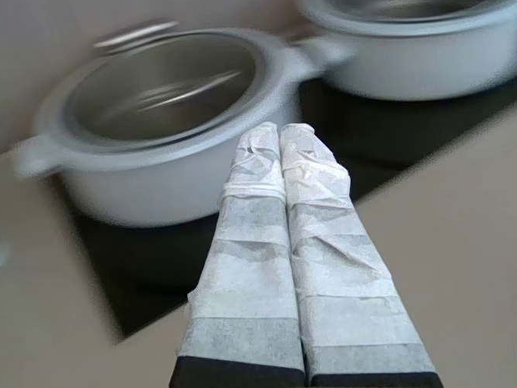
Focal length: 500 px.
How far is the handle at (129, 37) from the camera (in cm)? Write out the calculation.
Real span: about 14.3 cm
Edge pixels: (96, 49), (177, 22)
Span in the image = sqrt((177 - 96)^2 + (49 - 22)^2) = 85 px
Distance = focal length * real span / span in the image = 500 * 14.3 / 85 = 84.1 cm
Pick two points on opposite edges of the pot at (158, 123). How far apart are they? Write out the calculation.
Real span: about 35.0 cm
Edge pixels: (81, 210), (243, 29)
Span in the image = sqrt((243 - 81)^2 + (210 - 29)^2) = 243 px
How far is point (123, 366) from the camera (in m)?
0.48
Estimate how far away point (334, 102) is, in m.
0.79
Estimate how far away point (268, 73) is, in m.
0.62
